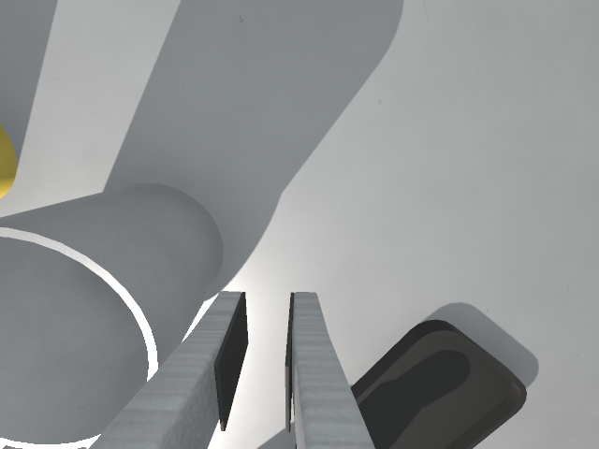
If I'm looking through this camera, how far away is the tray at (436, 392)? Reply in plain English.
The camera sees the tray at (436, 392) at a depth of 0.226 m.
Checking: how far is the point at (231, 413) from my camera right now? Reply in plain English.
In camera coordinates, the point at (231, 413) has a depth of 0.230 m.
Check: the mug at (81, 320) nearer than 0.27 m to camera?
yes
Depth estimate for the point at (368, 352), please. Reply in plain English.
Along the camera's viewing axis, the point at (368, 352) is 0.218 m out.
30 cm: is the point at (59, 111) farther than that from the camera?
no
